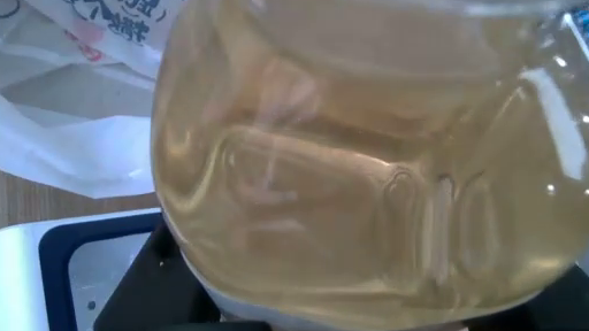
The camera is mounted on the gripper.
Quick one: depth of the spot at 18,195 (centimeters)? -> Along the camera's viewing axis, the spot at 18,195 is 22.4 cm out.
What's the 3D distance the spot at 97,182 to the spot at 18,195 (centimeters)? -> Measured point to point, the spot at 97,182 and the spot at 18,195 are 5.5 cm apart.
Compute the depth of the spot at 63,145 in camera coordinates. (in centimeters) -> The range from the camera to the spot at 63,145 is 20.5 cm.
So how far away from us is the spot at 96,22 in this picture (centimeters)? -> The spot at 96,22 is at a depth of 30.9 cm.
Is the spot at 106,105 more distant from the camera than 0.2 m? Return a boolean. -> True
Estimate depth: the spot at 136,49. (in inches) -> The spot at 136,49 has a depth from the camera of 13.1 in.
